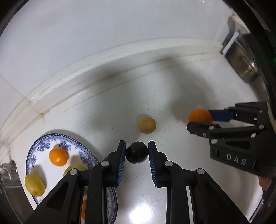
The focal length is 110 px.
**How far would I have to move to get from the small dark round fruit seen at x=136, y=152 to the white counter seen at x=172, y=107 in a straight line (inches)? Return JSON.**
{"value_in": 4.9}

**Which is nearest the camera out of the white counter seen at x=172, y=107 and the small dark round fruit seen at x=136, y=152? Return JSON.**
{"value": "small dark round fruit"}

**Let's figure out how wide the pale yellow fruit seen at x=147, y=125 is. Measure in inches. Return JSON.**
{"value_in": 1.1}

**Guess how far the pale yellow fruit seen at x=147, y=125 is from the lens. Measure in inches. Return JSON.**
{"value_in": 6.3}

